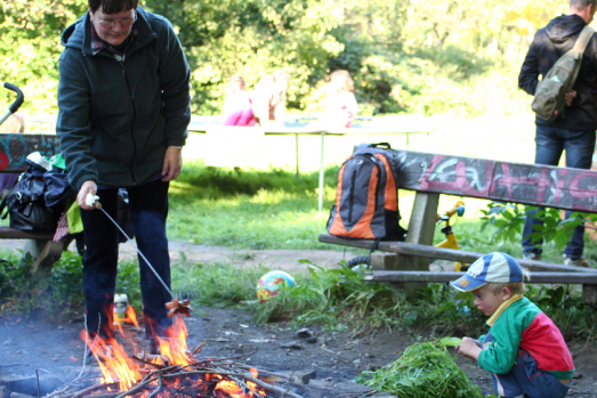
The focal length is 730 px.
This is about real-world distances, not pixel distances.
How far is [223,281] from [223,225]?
2962mm

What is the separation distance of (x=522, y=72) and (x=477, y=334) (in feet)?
7.76

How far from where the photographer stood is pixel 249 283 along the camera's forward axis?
19.6 feet

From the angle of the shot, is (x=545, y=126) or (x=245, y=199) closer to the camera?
(x=545, y=126)

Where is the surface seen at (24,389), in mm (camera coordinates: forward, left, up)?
(3390, 1262, -878)

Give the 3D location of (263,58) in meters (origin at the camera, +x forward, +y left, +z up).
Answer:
(19.53, 0.94, 3.73)

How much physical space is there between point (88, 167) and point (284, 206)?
6904 millimetres

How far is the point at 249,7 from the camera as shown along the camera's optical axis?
20.3 metres

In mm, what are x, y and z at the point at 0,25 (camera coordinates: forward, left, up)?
(16760, 6774, 3945)

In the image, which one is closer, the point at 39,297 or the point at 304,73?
the point at 39,297

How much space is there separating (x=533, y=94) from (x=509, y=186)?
1340mm

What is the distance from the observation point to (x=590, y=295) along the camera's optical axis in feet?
14.6

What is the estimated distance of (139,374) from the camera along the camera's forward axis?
10.6 ft

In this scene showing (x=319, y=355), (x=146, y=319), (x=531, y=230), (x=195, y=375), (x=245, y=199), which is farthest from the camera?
(x=245, y=199)

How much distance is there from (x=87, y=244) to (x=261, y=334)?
161 cm

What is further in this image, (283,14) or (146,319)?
(283,14)

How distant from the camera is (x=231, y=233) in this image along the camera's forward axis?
8.33 metres

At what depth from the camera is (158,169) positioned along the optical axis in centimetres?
361

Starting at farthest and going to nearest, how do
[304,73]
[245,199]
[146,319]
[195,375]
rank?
[304,73], [245,199], [146,319], [195,375]

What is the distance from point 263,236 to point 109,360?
16.2 ft

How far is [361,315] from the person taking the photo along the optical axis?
196 inches

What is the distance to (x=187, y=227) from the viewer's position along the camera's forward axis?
28.8ft

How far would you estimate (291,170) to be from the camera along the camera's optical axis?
13424 mm
